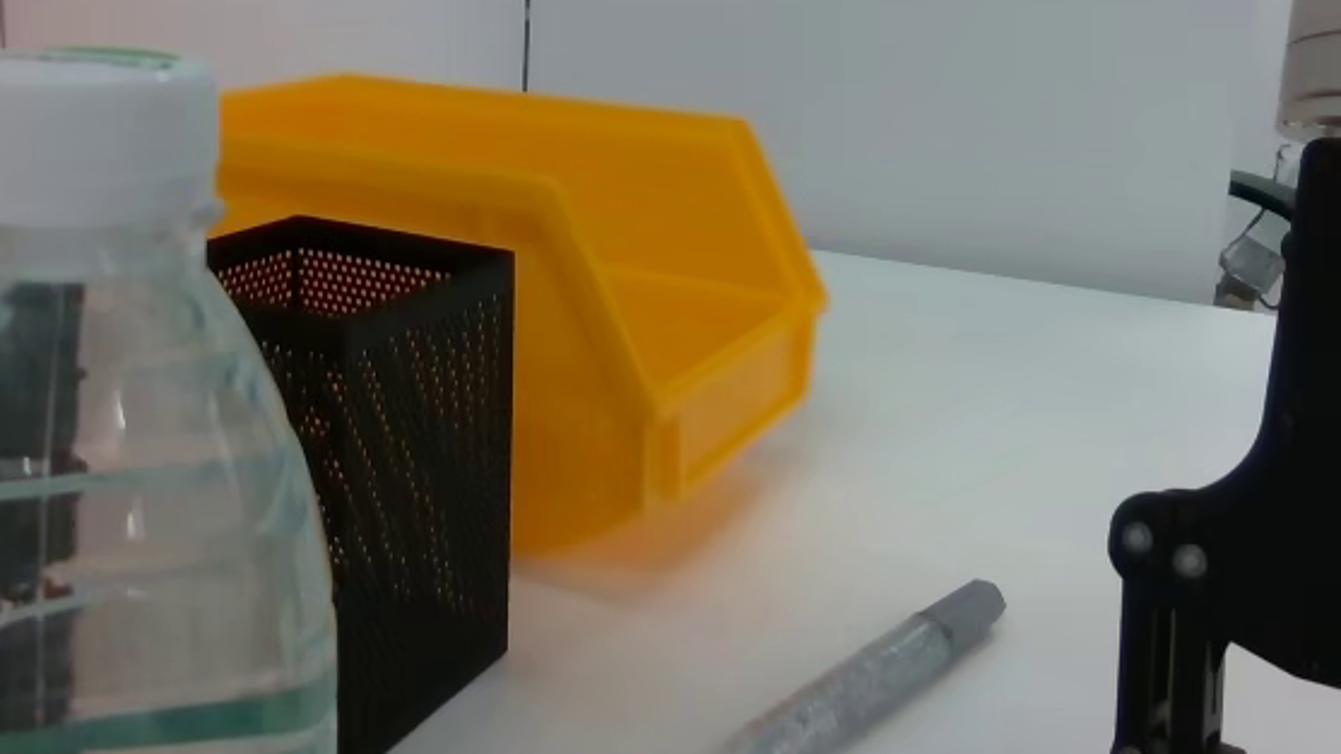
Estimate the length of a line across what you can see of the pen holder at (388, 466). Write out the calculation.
True size: about 12.1 cm
Edges: (352, 224), (467, 682)
Size in the image = sqrt((467 - 352)^2 + (682 - 224)^2) = 472 px
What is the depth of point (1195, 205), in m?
0.76
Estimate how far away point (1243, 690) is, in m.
0.39
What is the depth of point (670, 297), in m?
0.53
